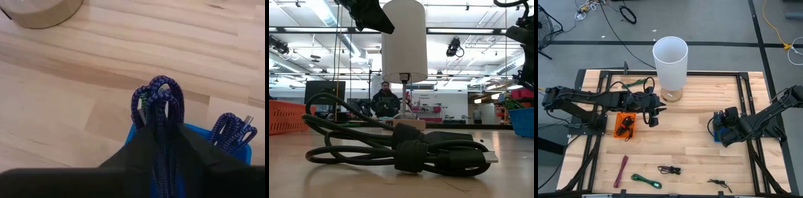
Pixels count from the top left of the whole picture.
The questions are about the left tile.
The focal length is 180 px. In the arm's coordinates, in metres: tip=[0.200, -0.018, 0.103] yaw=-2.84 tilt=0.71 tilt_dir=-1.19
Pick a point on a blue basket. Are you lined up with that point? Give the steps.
Blue basket: at (236, 151)
Spot straight below the gripper: (165, 130)
Gap right in the picture ≈ 0.063 m
Gap up in the picture ≈ -0.010 m
Picture right, in the arm's axes = (cos(yaw), sin(yaw)) = (cos(-2.84), sin(-2.84)) = (-0.955, -0.297)
Picture up, in the arm's axes = (-sin(yaw), cos(yaw)) = (0.297, -0.955)
Move = gap right * picture right + gap up * picture up = 0.063 * (-0.955, -0.297) + (-0.010) * (0.297, -0.955) = (-0.063, -0.009) m
Target = tip + move = (0.200, -0.018) + (-0.063, -0.009) = (0.137, -0.027) m
Distance to move = sqrt((-0.063)^2 + (-0.009)^2) = 0.064 m
Lined up (within 0.02 m)? 0.064 >= 0.02, so no
